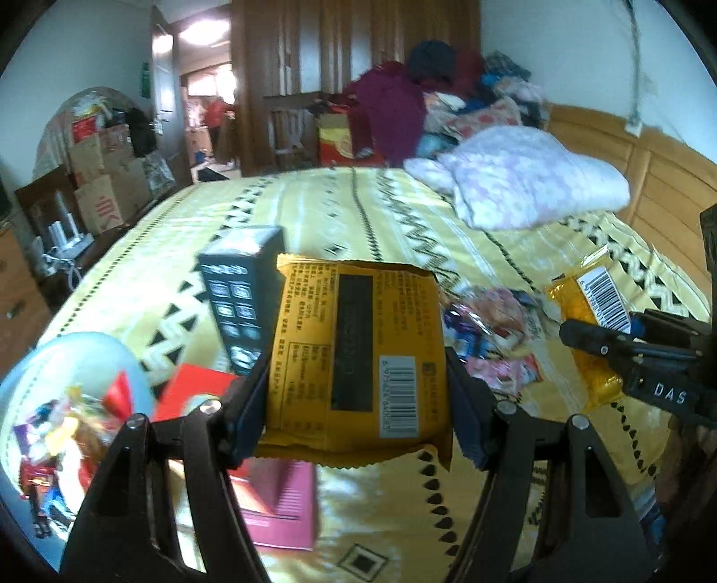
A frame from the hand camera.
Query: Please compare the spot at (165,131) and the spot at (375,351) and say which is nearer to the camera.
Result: the spot at (375,351)
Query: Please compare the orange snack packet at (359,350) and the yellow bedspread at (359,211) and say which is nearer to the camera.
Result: the orange snack packet
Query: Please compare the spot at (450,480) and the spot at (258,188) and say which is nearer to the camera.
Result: the spot at (450,480)
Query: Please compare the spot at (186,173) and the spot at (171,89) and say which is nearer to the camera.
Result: the spot at (171,89)
